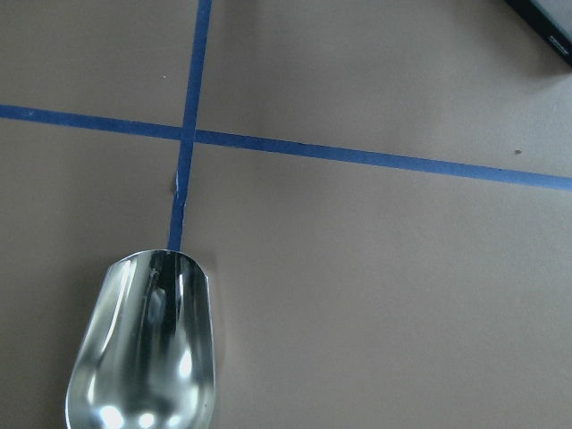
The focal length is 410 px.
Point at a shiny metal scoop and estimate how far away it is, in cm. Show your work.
Location: (144, 373)
Opposite edges: (83, 339), (212, 339)
Span in pixels = 212 − 83 = 129 px
Actual span ≈ 8.9 cm
Distance from the camera = focal length × actual span / span in pixels = 410 × 8.9 / 129 = 28.3 cm
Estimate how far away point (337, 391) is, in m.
0.322
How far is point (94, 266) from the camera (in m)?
0.313
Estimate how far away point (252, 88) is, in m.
0.319
